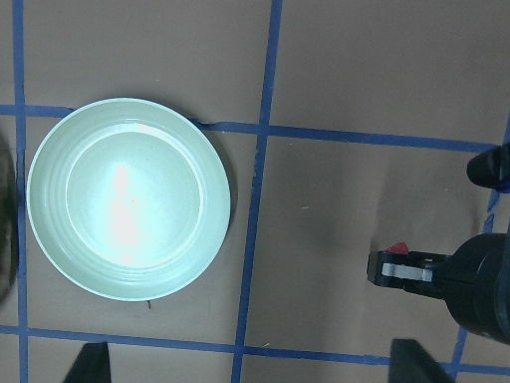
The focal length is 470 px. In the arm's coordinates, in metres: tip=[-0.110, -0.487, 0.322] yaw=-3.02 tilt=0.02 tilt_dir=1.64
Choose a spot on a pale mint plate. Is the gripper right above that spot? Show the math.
Pale mint plate: at (128, 191)
Going straight down, the gripper lands at: (233, 206)
Error right in the image ≈ -0.104 m
Error up in the image ≈ 0.017 m
Image right, in the arm's axes = (cos(yaw), sin(yaw)) = (cos(-3.02), sin(-3.02)) = (-0.993, -0.121)
Image up, in the arm's axes = (-sin(yaw), cos(yaw)) = (0.121, -0.993)
Move = error right · image right + error up · image up = -0.104 · (-0.993, -0.121) + 0.017 · (0.121, -0.993) = (0.105, -0.004) m
Goal = tip + move = (-0.110, -0.487) + (0.105, -0.004) = (-0.005, -0.491) m
Distance to move = √(0.105² + (-0.004)²) = 0.105 m
Lined up (within 0.02 m)? 0.105 ≥ 0.02, so no
